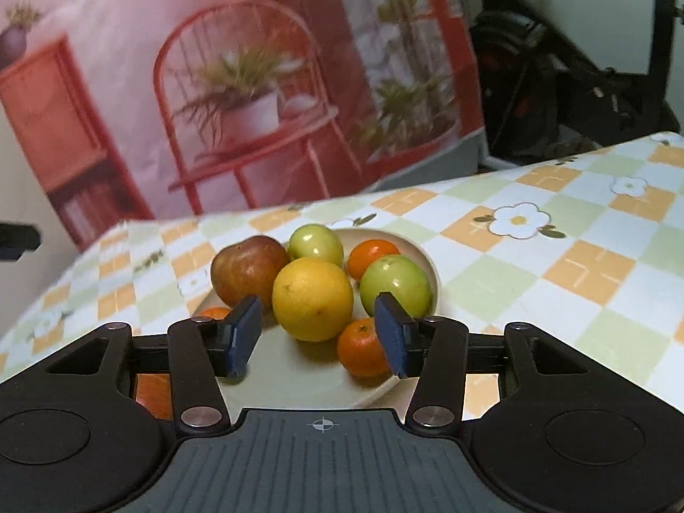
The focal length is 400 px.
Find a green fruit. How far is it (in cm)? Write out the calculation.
Location: (393, 274)
Edges: (359, 284), (430, 287)
Apparent size = √((430 − 359)² + (287 − 284)²) = 71 px
Actual size ≈ 4.5 cm
Distance from the camera = focal length × actual size ÷ apparent size = 400 × 4.5 ÷ 71 = 25.4 cm
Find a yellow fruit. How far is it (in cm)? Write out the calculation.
Location: (311, 291)
Edges: (312, 258), (312, 342)
Apparent size = 342 − 258 = 84 px
Actual size ≈ 5.5 cm
Distance from the camera = focal length × actual size ÷ apparent size = 400 × 5.5 ÷ 84 = 26.2 cm
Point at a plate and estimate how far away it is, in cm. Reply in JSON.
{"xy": [290, 374], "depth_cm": 25.0}
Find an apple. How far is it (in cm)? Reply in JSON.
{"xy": [246, 267], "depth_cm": 29.0}
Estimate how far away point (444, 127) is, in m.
1.152
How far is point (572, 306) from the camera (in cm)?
21.3
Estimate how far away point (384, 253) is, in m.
0.285
